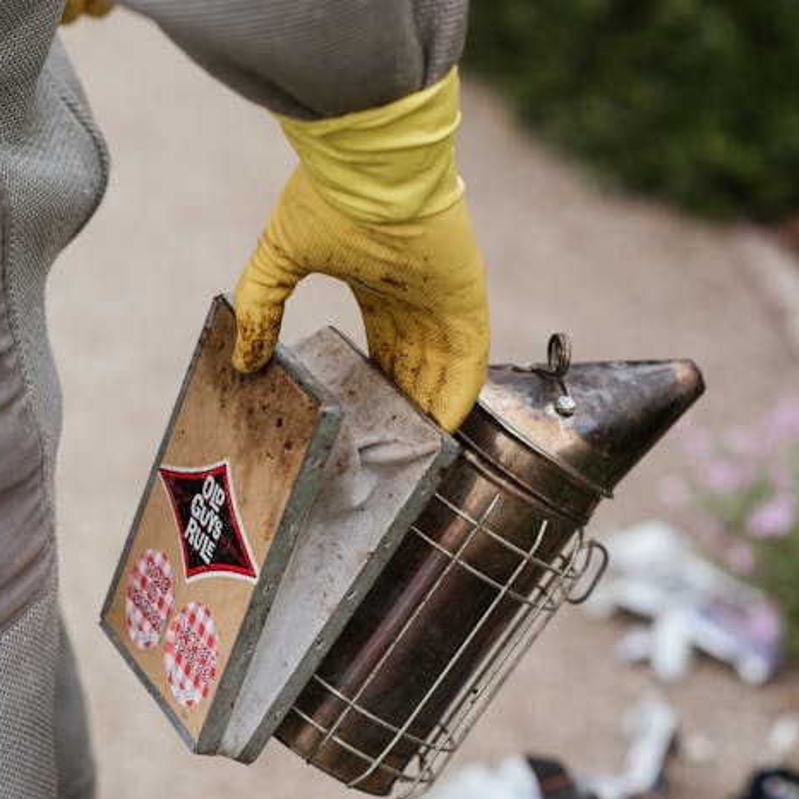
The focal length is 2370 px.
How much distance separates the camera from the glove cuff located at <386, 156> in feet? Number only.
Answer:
3.9
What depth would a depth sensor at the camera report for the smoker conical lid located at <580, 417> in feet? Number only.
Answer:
4.4
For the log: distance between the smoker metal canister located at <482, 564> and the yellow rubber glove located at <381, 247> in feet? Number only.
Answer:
0.7
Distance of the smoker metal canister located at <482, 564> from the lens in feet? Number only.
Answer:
4.4
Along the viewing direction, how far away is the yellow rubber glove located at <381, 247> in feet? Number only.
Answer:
4.1
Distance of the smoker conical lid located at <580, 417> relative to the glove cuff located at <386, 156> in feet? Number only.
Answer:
0.8
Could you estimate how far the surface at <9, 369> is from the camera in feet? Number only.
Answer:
4.2
